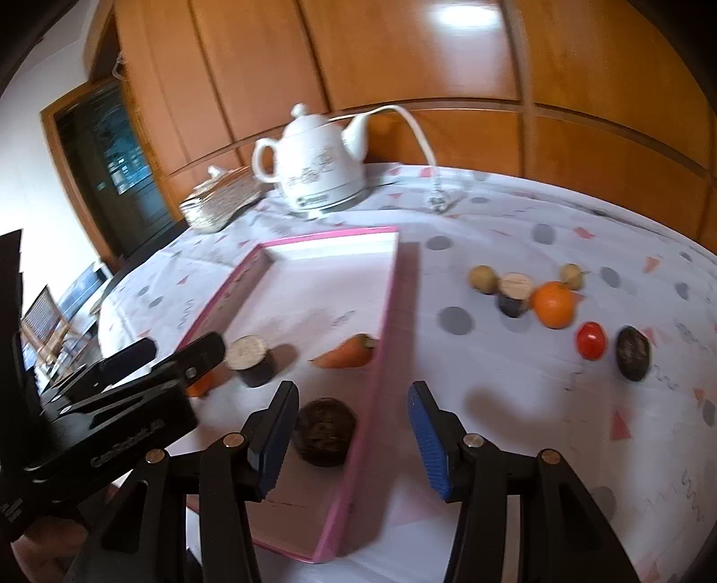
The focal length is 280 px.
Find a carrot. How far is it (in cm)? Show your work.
Location: (347, 352)
Endpoints: (340, 344), (354, 368)
Apparent size = sqrt((354 - 340)^2 + (368 - 344)^2) = 28 px
Real size: about 1.9 cm
Depth = focal length * real size / apparent size = 280 * 1.9 / 28 = 19.0 cm
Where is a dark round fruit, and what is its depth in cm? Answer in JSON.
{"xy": [325, 431], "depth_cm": 14.3}
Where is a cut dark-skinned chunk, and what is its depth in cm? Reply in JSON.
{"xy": [253, 359], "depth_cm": 19.4}
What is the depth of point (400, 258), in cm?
29.0
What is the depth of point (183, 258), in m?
0.489
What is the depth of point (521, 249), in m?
0.259
